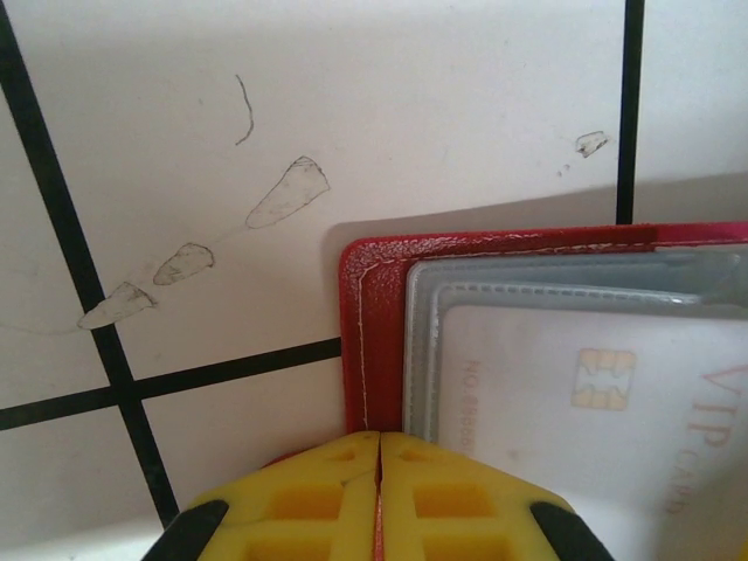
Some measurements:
Question: Are my finger tips less than 2 centimeters off from the pale whitish-pink credit card?
Answer: No

